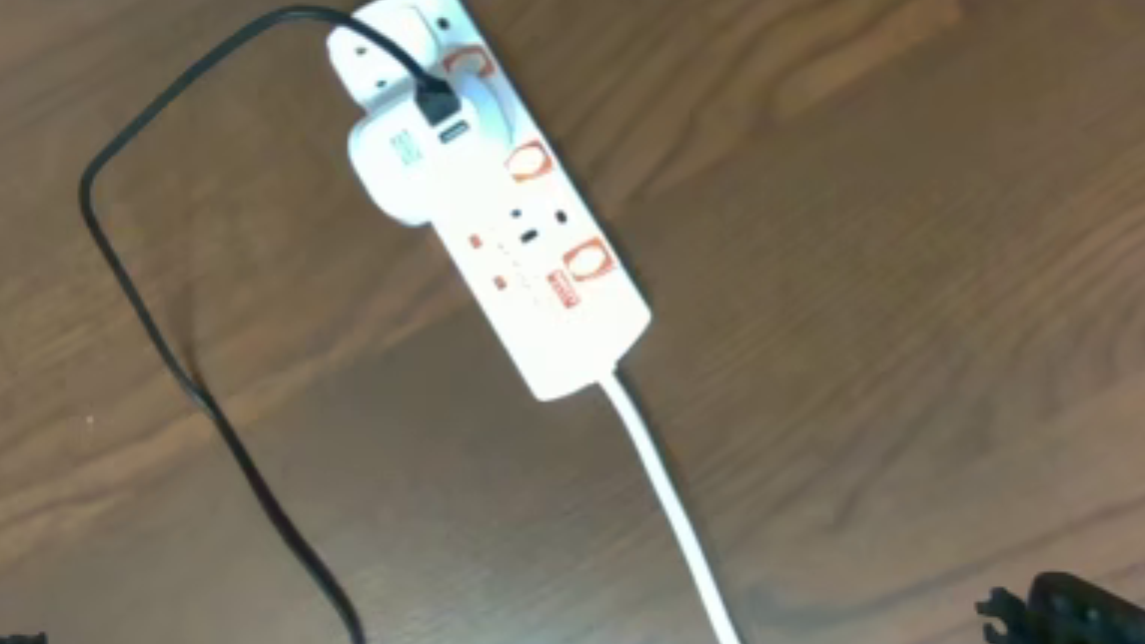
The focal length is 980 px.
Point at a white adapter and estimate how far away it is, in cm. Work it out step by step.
Location: (469, 175)
Edge pixels: (362, 11), (590, 380)
Span in pixels = √((590 - 362)² + (380 - 11)²) = 434 px
Actual span ≈ 20.3 cm
Depth = focal length · actual span / span in pixels = 980 · 20.3 / 434 = 45.8 cm
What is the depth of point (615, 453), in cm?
45.8
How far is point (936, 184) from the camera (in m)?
0.450
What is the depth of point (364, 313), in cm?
47.6
